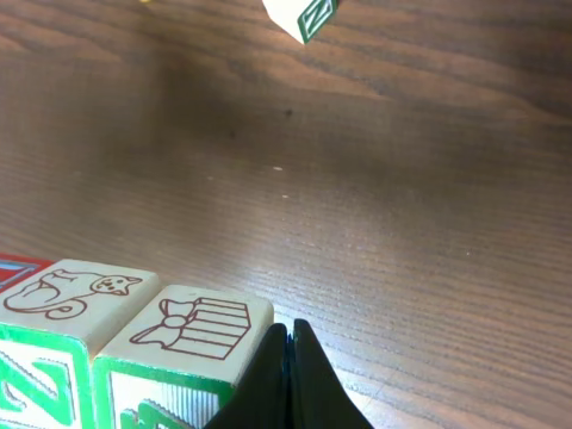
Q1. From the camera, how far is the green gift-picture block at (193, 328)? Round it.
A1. Depth: 9cm.

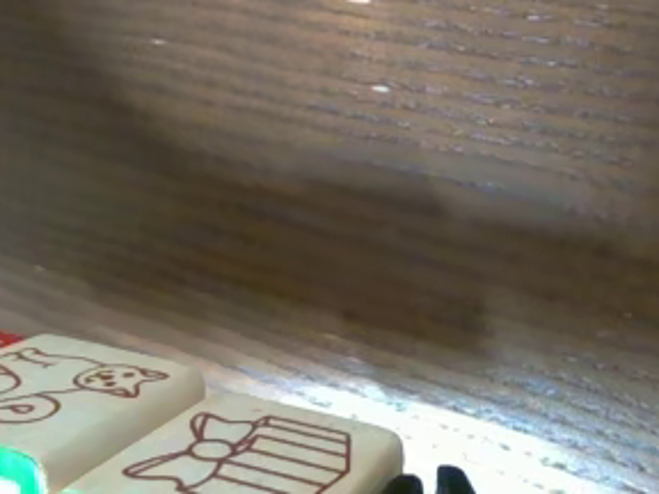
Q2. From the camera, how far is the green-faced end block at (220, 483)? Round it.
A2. Depth: 9cm.

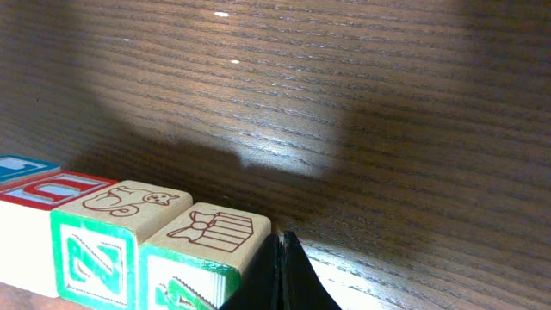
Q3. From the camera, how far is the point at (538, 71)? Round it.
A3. Depth: 8cm.

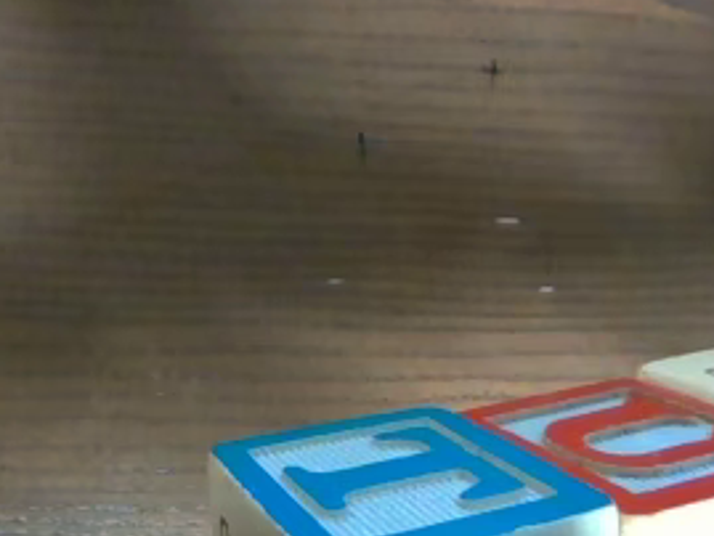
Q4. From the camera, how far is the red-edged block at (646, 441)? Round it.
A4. Depth: 10cm.

